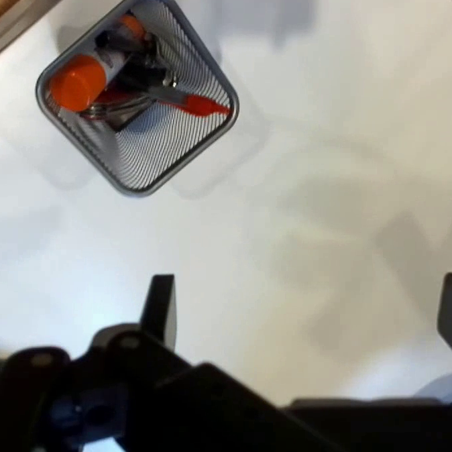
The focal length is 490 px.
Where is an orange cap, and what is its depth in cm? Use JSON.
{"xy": [78, 83], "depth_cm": 28.8}
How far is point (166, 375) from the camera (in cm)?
9.7
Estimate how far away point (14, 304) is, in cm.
45.3
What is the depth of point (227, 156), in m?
0.452
